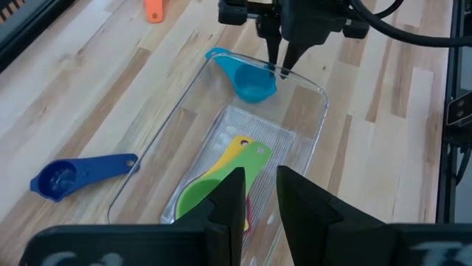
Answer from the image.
Fingertips to the green measuring cup @ [253, 157]: how far? No need to be exact. Don't use digits. one hundred seventy-seven millimetres
